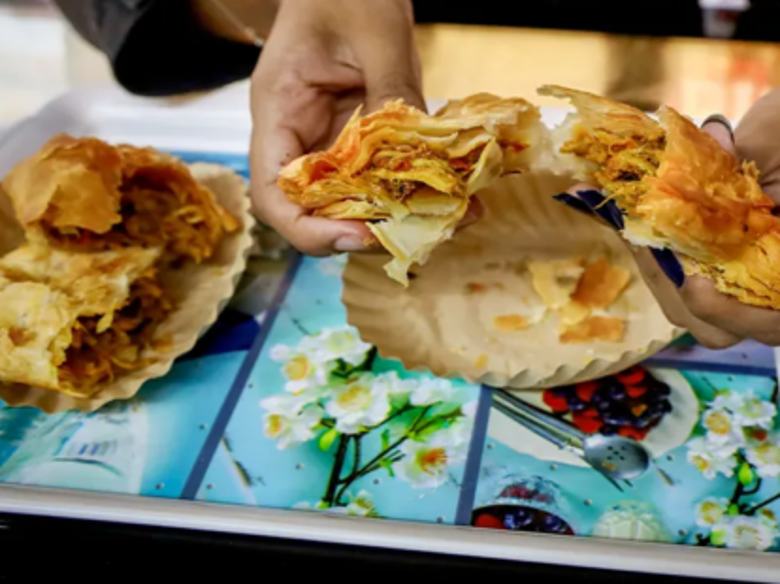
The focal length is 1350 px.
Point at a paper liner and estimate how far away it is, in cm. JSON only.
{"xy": [490, 260], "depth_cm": 63.1}
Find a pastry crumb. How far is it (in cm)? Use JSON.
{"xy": [594, 330], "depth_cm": 59.3}
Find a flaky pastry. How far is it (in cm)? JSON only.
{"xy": [684, 196], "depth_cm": 49.2}
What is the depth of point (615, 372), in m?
0.572
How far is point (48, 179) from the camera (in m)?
0.602
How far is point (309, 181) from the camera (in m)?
0.523
